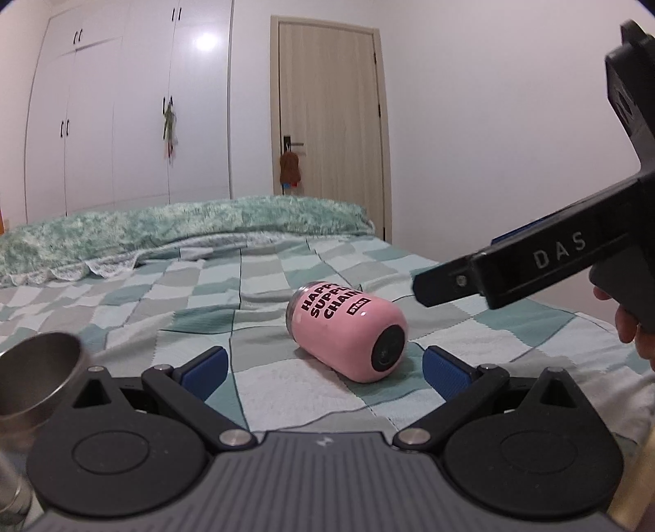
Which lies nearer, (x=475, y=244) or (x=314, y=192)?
(x=475, y=244)

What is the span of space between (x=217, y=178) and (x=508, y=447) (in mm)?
2112

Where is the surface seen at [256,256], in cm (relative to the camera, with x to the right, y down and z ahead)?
(-19.3, -4.5, 82.0)

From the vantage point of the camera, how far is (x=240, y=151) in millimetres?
1902

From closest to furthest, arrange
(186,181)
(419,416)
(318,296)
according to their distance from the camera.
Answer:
(419,416) < (318,296) < (186,181)

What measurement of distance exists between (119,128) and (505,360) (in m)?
2.323

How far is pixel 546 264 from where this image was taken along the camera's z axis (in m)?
0.087

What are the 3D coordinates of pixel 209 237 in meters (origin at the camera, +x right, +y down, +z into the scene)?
(-0.342, -0.102, 0.840)

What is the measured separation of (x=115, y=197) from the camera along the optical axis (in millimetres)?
1674

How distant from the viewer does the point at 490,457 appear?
4.7cm

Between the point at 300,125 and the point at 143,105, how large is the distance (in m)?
1.148

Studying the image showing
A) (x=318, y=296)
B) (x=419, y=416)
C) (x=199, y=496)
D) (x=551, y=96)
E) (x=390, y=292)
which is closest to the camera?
(x=199, y=496)

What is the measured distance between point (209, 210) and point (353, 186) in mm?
1500

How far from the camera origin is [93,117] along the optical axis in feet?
4.792

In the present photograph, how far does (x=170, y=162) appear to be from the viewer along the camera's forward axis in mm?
1759

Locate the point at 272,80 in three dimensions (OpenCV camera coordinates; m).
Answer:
(-0.385, -1.363, 1.838)

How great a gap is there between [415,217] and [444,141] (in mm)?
611

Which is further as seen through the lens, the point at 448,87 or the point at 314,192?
the point at 314,192

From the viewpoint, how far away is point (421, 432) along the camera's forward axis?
61mm

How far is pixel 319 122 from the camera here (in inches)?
79.86

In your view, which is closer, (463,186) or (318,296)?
(318,296)

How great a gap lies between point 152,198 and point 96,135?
67.4cm

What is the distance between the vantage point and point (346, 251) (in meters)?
0.759
